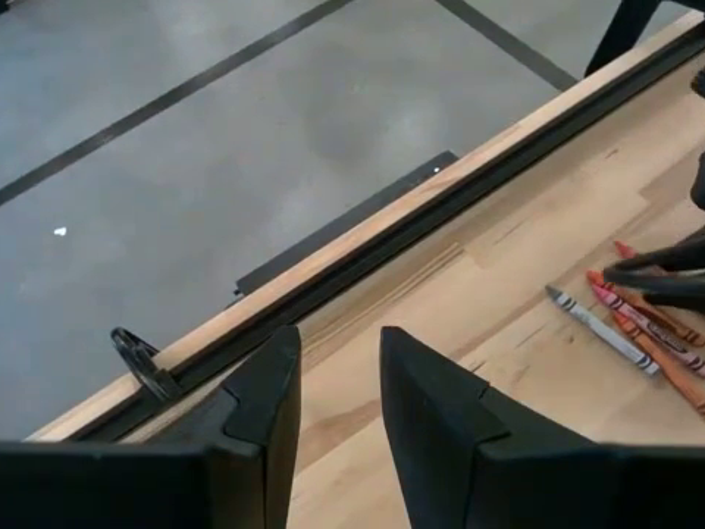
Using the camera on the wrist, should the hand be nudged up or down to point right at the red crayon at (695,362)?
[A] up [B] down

B

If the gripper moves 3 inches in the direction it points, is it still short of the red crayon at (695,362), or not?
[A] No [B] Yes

B

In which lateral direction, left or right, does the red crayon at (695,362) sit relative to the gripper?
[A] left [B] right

B

